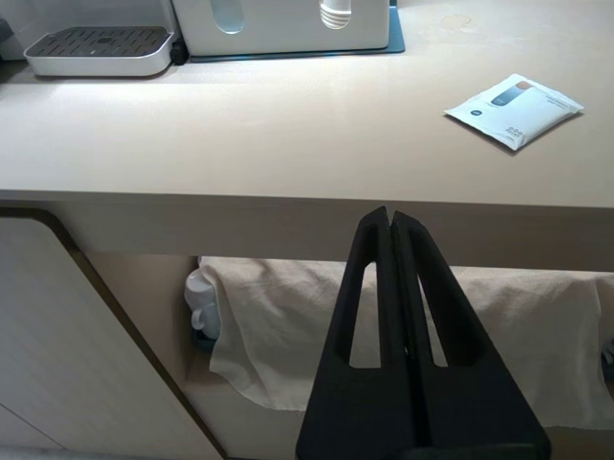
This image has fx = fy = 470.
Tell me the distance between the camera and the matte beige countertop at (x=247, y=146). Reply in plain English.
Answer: The camera is separated from the matte beige countertop at (x=247, y=146) by 516 mm.
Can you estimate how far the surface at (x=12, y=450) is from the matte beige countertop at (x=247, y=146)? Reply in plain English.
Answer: The estimated distance from the surface at (x=12, y=450) to the matte beige countertop at (x=247, y=146) is 1188 mm.
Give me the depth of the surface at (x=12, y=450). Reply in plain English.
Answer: The surface at (x=12, y=450) is at a depth of 1231 mm.
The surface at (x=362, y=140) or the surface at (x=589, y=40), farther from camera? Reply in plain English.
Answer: Of the surface at (x=362, y=140) and the surface at (x=589, y=40), the more remote from the camera is the surface at (x=589, y=40).
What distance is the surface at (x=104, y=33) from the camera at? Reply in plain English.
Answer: From the viewpoint of this photo, the surface at (x=104, y=33) is 688 mm away.
